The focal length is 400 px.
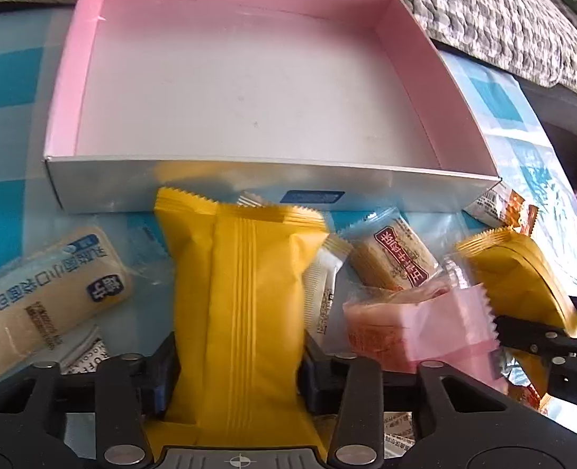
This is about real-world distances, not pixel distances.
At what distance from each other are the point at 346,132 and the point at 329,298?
0.412 feet

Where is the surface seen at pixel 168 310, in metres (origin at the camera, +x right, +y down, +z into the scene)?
(-0.055, 0.035, 0.173)

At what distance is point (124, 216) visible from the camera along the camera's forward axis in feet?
0.602

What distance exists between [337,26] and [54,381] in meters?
0.336

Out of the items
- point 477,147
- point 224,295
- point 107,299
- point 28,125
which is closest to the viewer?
point 224,295

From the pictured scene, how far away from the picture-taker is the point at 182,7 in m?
0.262

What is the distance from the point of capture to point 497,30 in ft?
1.242

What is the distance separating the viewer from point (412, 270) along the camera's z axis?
199 mm

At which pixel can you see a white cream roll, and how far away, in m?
(40, 302), 0.142 m

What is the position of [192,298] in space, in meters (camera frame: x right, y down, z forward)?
(-0.029, 0.019, 0.116)

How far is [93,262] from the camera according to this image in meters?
0.157

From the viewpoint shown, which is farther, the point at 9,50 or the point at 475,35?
the point at 475,35

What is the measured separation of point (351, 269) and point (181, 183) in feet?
0.319

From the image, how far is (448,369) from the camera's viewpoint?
0.309 feet

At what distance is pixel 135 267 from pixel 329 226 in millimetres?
105

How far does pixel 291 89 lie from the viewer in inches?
10.17

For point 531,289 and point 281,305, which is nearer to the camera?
point 281,305

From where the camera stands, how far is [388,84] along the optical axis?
29.9 cm

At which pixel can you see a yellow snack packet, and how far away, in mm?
[241,291], 117 mm
